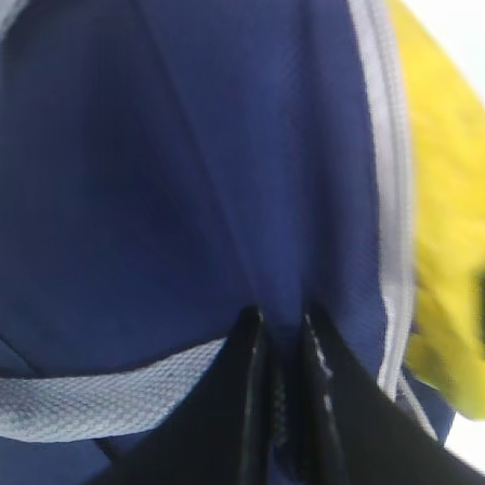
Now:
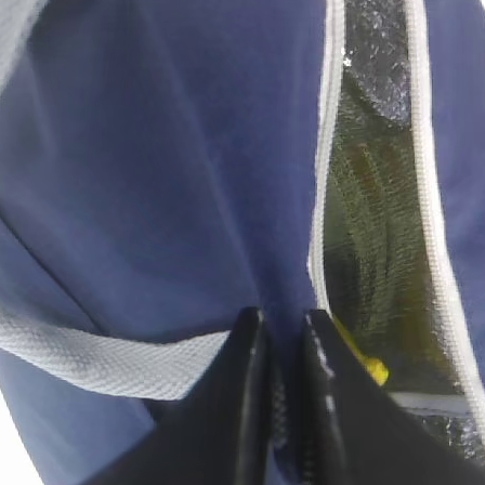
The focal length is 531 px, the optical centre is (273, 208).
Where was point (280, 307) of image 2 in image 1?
moved
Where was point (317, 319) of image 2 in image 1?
on the gripper
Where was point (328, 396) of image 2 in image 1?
on the gripper
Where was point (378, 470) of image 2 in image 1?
on the gripper
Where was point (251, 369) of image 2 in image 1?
on the gripper
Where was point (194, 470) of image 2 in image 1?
on the gripper
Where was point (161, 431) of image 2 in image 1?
on the gripper
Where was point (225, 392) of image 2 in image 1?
on the gripper
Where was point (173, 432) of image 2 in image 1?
on the gripper
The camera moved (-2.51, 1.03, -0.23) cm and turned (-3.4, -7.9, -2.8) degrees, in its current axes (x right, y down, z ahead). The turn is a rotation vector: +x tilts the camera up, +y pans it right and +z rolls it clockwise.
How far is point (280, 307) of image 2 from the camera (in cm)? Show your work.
Same point in image 1: it moved, so can't triangulate
Estimated depth ≈ 11.8 cm
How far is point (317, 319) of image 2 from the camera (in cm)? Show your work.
Same point in image 1: it moves with the camera, so can't triangulate
Estimated depth ≈ 10.8 cm
